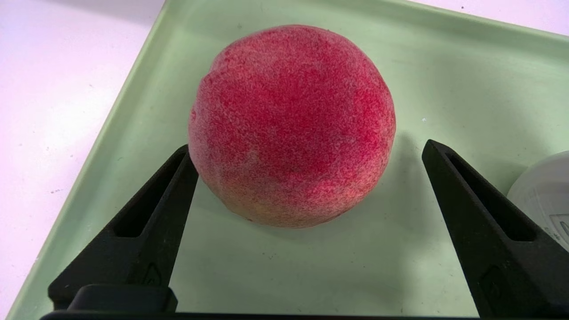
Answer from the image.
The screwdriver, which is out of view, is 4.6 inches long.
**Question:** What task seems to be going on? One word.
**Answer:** Grasping

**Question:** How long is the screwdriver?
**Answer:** 4.6 inches

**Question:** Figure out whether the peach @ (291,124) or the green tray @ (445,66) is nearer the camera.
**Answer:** The peach.

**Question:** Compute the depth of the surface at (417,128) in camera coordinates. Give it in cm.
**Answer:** 14.4 centimeters.

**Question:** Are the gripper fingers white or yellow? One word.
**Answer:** Black

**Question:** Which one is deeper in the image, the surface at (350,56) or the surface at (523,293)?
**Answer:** The surface at (350,56).

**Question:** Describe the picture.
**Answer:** A reddish peach sits on a pale green tray between two black gripper fingers, with part of a white object at the right edge.

